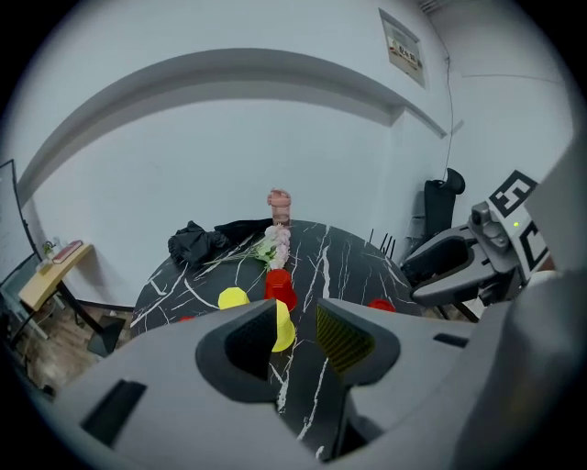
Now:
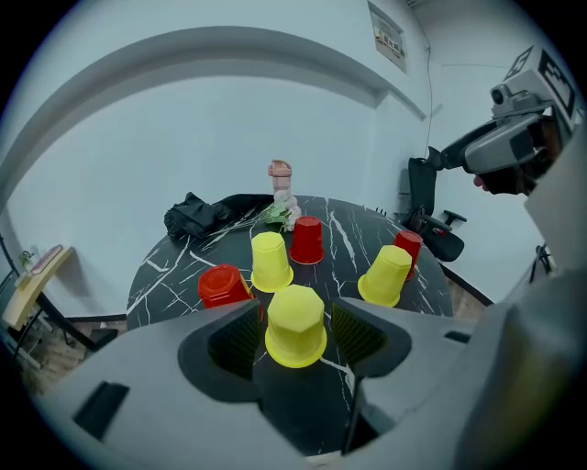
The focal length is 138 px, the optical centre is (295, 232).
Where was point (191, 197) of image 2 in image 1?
[192, 225]
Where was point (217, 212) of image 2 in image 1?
[215, 240]
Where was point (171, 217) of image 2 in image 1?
[172, 243]
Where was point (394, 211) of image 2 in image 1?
[407, 236]
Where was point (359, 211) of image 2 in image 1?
[356, 248]
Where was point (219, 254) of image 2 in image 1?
[207, 287]
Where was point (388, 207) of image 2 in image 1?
[400, 231]
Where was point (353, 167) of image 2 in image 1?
[363, 190]
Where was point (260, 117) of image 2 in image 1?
[264, 141]
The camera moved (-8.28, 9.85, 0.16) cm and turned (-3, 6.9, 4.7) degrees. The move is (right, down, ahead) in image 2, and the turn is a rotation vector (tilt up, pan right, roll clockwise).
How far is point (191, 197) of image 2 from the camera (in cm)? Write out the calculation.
Match in image 1: (192, 225)
Lens distortion: too large to triangulate
Depth ≈ 37.3 cm
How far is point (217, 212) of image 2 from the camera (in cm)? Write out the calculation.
Match in image 1: (215, 240)
Lens distortion: too large to triangulate
Depth ≈ 41.2 cm
